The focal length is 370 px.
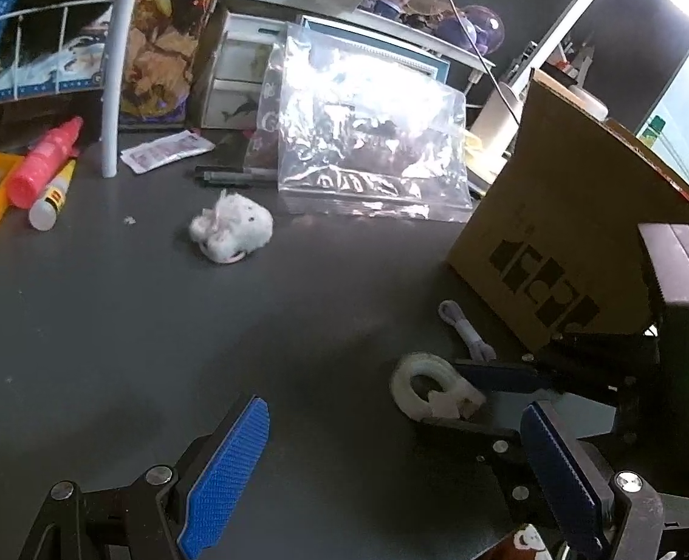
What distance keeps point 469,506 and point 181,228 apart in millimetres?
247

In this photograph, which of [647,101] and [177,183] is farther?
[647,101]

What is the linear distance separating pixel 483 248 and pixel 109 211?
0.284m

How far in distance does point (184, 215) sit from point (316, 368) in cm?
14.6

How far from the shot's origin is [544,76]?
0.221 metres

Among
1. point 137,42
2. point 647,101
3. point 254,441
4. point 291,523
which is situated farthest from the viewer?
point 647,101

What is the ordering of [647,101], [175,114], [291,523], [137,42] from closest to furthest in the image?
[291,523] < [137,42] < [175,114] < [647,101]

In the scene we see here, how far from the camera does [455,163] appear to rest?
1.261ft

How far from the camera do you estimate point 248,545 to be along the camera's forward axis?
12.3 cm

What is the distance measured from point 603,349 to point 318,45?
0.331 m

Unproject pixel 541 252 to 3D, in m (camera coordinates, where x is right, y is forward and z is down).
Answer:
(0.138, 0.237, -0.021)

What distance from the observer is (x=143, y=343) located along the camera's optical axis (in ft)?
0.568

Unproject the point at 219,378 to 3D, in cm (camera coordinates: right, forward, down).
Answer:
(-6.3, 17.6, 4.8)

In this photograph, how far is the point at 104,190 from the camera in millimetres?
241

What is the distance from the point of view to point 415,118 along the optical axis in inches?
13.83

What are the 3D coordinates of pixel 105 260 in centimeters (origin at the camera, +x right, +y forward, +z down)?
(-15.0, 19.9, -1.4)

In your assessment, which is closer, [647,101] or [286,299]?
[286,299]

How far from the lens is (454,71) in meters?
0.391

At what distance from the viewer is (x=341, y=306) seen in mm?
237

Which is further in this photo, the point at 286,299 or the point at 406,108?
the point at 406,108

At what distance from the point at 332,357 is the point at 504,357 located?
5.14 inches

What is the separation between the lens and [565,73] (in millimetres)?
538

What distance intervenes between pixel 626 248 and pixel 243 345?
0.753ft
